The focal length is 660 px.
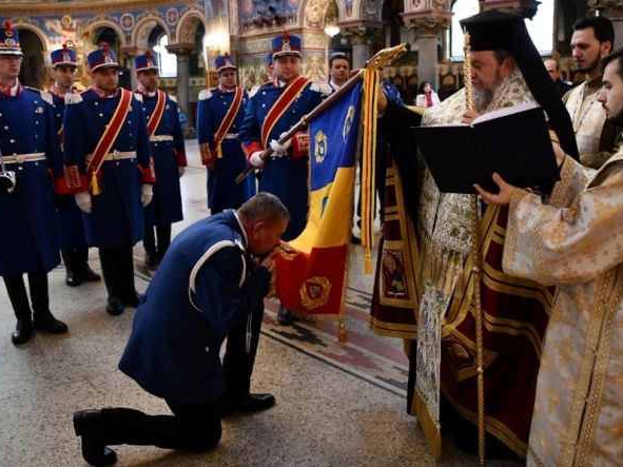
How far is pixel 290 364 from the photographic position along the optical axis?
3.84m

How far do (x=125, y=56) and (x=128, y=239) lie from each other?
21.2 metres

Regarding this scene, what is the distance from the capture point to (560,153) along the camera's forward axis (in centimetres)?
213

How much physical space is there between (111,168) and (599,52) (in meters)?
3.31

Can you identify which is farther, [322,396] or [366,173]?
[322,396]

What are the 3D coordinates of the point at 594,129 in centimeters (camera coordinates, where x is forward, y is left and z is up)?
(303, -132, 49)

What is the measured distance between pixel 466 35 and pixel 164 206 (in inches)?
160

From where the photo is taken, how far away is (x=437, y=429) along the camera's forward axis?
2.66 meters

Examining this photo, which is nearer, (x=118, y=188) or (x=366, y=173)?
(x=366, y=173)

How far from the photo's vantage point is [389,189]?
2.84 m

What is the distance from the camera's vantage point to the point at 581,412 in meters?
2.04

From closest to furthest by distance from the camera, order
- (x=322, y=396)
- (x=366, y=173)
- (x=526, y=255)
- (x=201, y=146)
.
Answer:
(x=526, y=255) → (x=366, y=173) → (x=322, y=396) → (x=201, y=146)

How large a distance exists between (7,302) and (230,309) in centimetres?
337

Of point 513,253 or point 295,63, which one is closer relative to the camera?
point 513,253

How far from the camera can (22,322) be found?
170 inches

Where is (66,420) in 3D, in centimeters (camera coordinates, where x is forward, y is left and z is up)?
(322, 119, -91)

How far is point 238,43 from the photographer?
18.4 meters

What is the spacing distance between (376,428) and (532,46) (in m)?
1.80

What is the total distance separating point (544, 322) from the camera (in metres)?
2.50

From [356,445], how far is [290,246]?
933mm

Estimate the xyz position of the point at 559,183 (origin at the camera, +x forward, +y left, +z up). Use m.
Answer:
(2.17, -0.82, 0.16)

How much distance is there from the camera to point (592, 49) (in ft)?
10.8

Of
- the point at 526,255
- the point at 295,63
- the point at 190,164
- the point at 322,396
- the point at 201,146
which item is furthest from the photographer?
the point at 190,164
